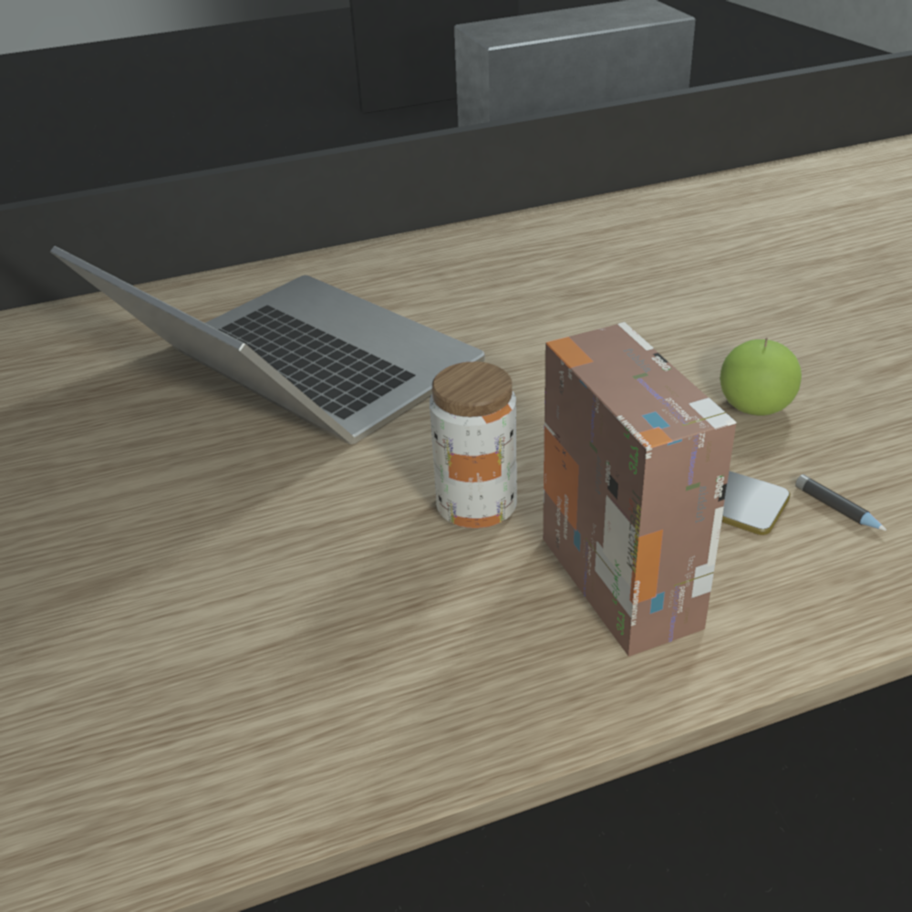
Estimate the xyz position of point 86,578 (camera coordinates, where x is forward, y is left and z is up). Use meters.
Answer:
(0.931, 0.336, -0.112)

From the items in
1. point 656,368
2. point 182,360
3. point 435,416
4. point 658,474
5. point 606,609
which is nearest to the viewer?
point 658,474

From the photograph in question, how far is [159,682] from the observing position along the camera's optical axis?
0.83 metres

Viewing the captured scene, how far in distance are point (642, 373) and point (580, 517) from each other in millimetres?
139

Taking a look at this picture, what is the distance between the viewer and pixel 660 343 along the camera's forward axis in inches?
47.74

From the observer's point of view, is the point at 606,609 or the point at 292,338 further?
the point at 292,338

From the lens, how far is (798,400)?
1107 mm

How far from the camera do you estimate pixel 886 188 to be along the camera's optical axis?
1537 millimetres

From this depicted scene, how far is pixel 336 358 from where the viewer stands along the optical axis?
119.1 centimetres

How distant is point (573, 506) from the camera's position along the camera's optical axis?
856mm

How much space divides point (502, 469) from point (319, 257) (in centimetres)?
62.8

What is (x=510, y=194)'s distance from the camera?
1.51m

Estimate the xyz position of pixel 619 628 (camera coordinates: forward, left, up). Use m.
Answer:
(0.831, -0.133, -0.140)

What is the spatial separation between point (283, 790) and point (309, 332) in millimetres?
636

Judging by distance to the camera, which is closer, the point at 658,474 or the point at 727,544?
the point at 658,474

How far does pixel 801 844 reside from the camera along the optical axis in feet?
4.47

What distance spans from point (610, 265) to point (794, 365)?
39.0 cm
